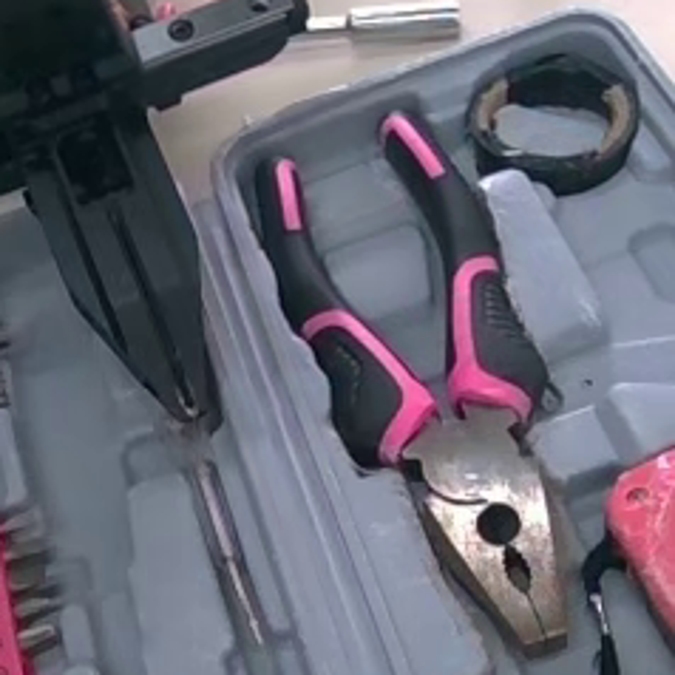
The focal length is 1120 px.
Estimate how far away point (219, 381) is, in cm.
26.5
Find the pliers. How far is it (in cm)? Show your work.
Position in the image: (480, 492)
Edge pixels: (339, 433), (537, 354)
Size in pixels = sqrt((537 - 339)^2 + (433 - 354)^2) = 213 px
Actual size: about 4.8 cm
Distance from the camera = focal length * actual size / size in pixels = 1120 * 4.8 / 213 = 25.2 cm
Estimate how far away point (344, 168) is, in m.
0.308
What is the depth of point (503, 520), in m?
0.237
